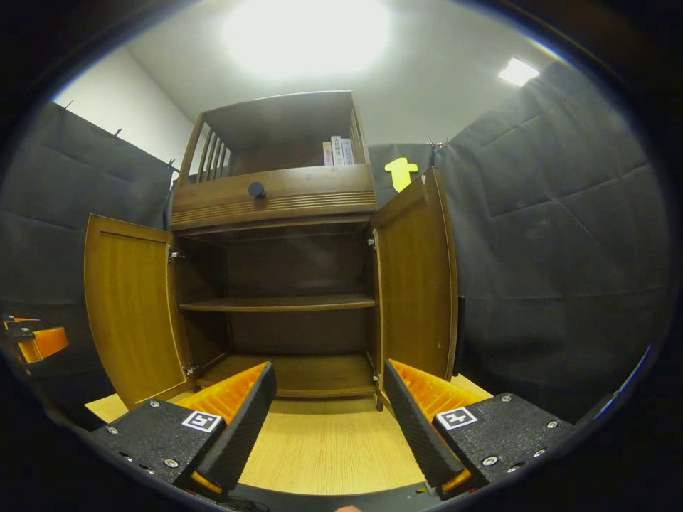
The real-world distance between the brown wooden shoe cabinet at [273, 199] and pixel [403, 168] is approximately 1030 mm.
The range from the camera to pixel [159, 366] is 348 mm.
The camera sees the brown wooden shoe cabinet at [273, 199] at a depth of 509 mm.
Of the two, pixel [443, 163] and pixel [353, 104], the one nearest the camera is pixel [353, 104].
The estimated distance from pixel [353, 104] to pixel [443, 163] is 748 mm.
